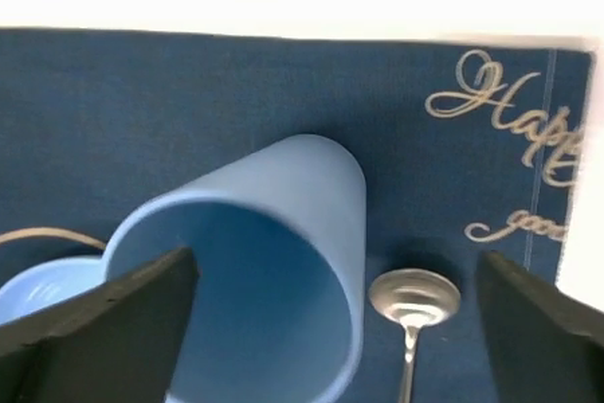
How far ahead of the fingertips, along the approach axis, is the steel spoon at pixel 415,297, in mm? approximately 56 mm
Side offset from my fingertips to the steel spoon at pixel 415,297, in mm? right: 38 mm
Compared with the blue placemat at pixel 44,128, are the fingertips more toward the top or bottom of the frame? bottom
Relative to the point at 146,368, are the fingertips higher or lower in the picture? higher
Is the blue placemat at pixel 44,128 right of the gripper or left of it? left
